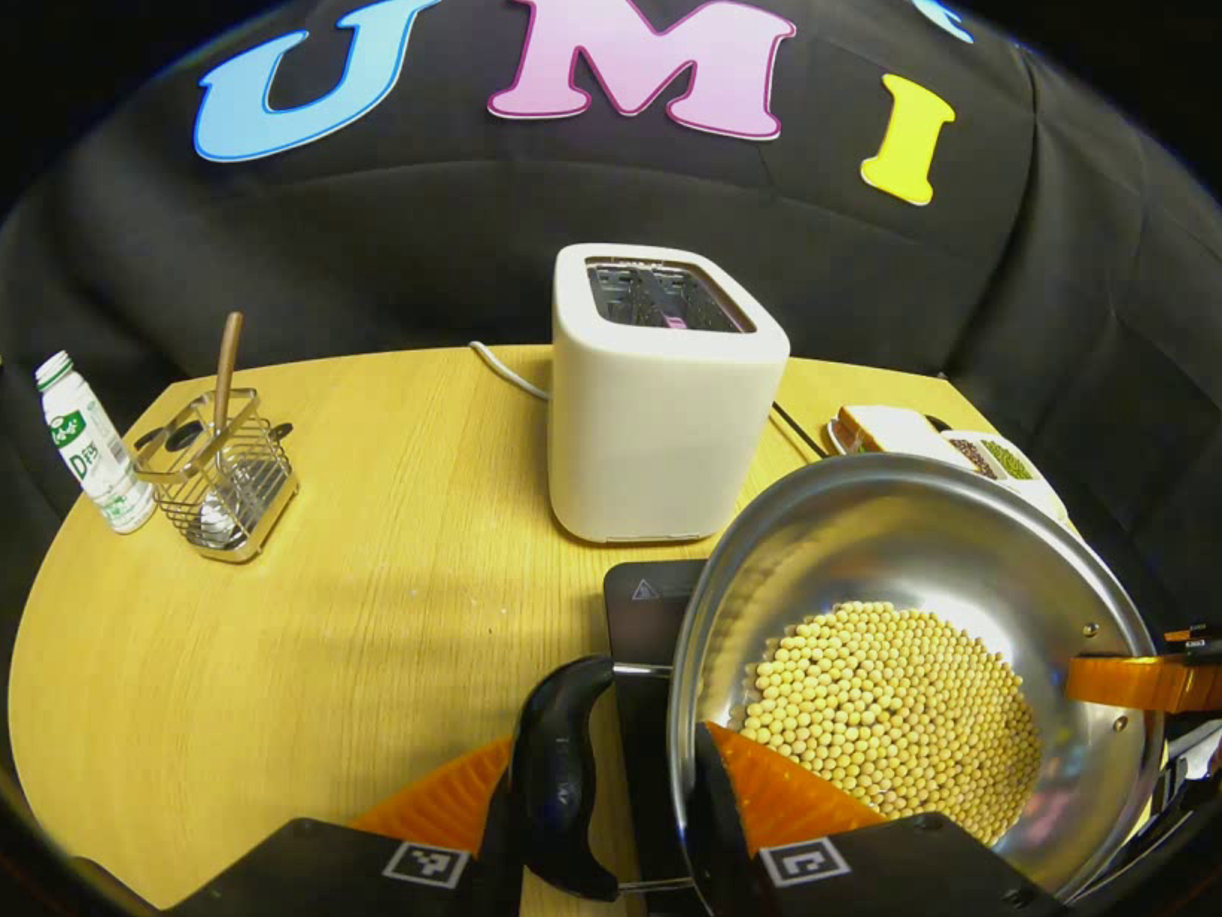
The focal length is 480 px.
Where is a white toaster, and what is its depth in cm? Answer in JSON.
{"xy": [671, 345], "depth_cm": 21.0}
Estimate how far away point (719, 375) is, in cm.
22.0
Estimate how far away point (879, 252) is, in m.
0.561
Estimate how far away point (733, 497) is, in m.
0.305
